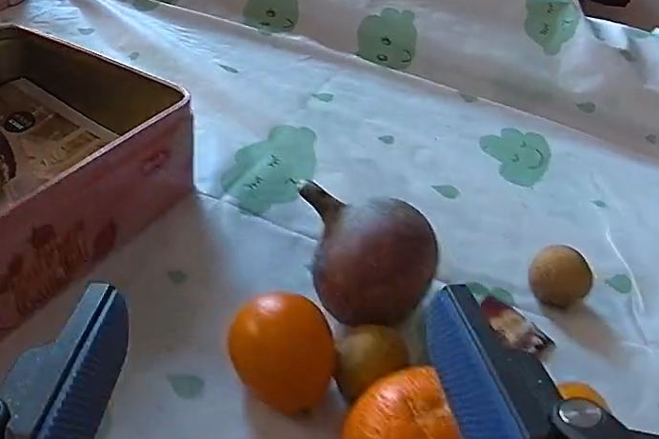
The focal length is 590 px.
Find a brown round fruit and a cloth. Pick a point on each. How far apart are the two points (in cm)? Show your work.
Brown round fruit: at (374, 263), depth ≈ 18.7 cm
Cloth: at (601, 144), depth ≈ 34.0 cm
Difference in the image plane ≈ 18.5 cm
Depth difference = 34.0 − 18.7 = 15.3 cm
Total distance = √(difference in the image plane² + depth difference²) = √(18.5² + 15.3²) = 24.0 cm
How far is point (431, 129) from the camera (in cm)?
33.6
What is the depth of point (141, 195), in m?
0.236
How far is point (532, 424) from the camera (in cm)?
7.1
